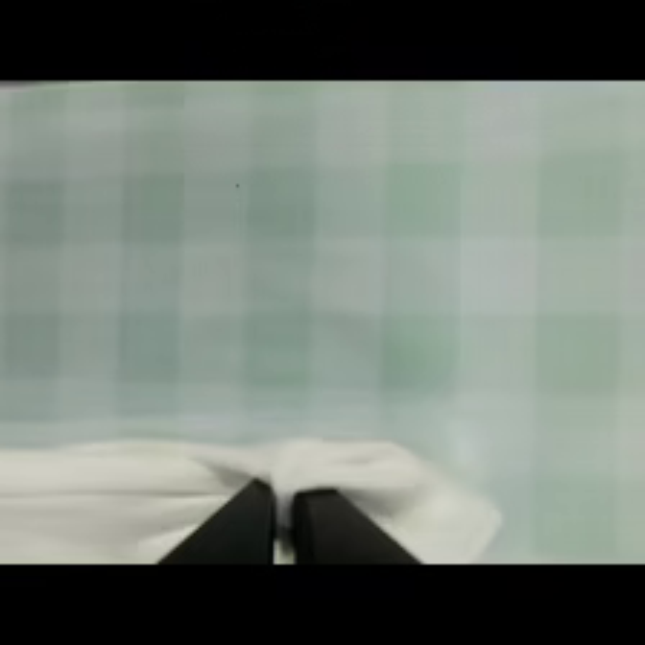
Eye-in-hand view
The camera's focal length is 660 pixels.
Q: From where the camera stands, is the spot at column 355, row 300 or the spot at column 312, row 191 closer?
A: the spot at column 355, row 300
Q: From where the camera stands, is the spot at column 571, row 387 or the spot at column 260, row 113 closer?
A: the spot at column 571, row 387
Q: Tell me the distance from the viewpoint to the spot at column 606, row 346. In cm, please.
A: 33.8 centimetres
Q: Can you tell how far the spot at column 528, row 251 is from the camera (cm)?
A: 34.8 centimetres
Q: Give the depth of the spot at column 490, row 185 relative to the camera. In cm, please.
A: 35.3 centimetres
